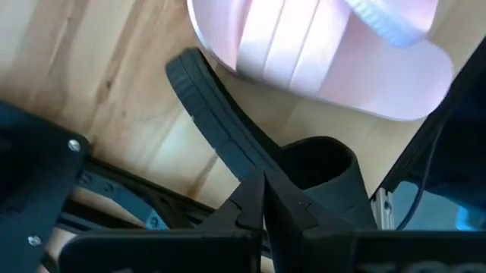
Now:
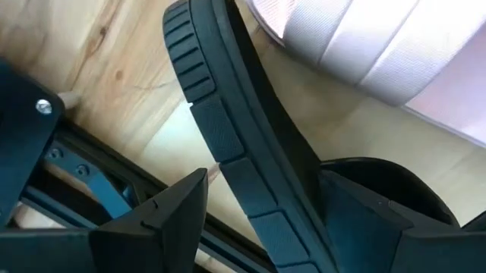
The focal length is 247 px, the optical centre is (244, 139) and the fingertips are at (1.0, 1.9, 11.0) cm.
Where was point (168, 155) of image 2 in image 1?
[169, 165]
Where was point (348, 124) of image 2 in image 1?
[293, 118]
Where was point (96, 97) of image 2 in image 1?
[108, 133]
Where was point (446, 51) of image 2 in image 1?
[325, 59]
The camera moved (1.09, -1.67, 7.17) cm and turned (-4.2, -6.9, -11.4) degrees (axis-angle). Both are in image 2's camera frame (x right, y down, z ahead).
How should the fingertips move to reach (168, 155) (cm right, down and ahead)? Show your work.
Match in image 1: (169, 165)
Lens distortion: small
Corrected for the turn = (169, 165) rotated by (4.2, 6.9, 11.4) degrees = (199, 134)
Disparity in x = 199 - 168 = 31 px
Pixels from centre = 199 - 244 = -45 px
Depth = (focal length × move right - pixels from centre × move ahead) / disparity = (247 × 1.09 - (-45) × 7.17) / 31 = (269.23 - (-322.65)) / 31 = 591.88 / 31 = 19.1 cm
Right of the camera = (x - centre x) × depth / focal length = (168 - 244) × 19.1 / 247 = -5.9 cm
Down from the camera = (y - centre y) × depth / focal length = (155 - 139) × 19.1 / 247 = 1.2 cm
From the fingertips = (right, down, depth) - fingertips = (-5.9, 1.2, 19.1) - (1.0, 1.9, 11.0) = (-6.9, -0.7, 8.1) cm
Between the fingers? no
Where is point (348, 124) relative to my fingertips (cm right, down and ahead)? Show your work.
Match in image 1: (293, 118)
Lens distortion: small
Corrected for the turn = (293, 118) rotated by (4.2, 6.9, 11.4) degrees = (330, 112)
Disparity in x = 330 - 348 = -18 px
Pixels from centre = 330 - 244 = 86 px
Depth = (focal length × move right - pixels from centre × move ahead) / disparity = (247 × 1.09 - 86 × 7.17) / (-18) = (269.23 - 616.62) / (-18) = -347.39 / (-18) = 19.3 cm
Right of the camera = (x - centre x) × depth / focal length = (348 - 244) × 19.3 / 247 = 8.1 cm
Down from the camera = (y - centre y) × depth / focal length = (124 - 139) × 19.3 / 247 = -1.2 cm
From the fingertips = (right, down, depth) - fingertips = (8.1, -1.2, 19.3) - (1.0, 1.9, 11.0) = (7.1, -3.1, 8.3) cm
Between the fingers? no
